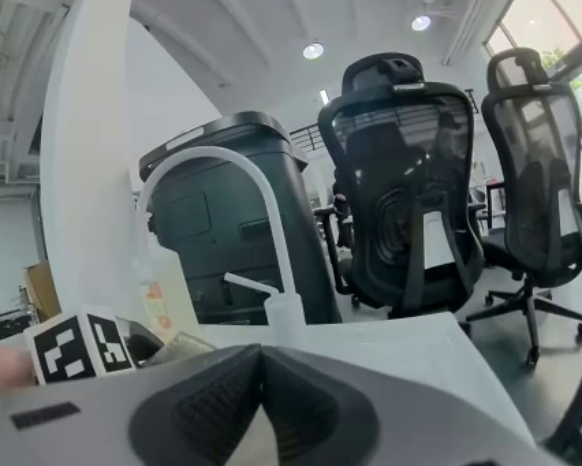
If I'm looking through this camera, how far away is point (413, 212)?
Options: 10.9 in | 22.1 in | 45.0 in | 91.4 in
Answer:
22.1 in
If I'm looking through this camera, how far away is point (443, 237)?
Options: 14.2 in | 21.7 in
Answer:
21.7 in
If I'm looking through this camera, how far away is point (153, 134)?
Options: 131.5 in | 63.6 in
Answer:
63.6 in
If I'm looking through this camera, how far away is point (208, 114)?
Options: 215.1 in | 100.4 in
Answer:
100.4 in
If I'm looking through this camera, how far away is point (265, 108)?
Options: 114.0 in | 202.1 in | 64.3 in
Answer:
202.1 in
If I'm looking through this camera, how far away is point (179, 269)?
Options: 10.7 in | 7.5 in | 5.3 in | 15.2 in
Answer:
15.2 in
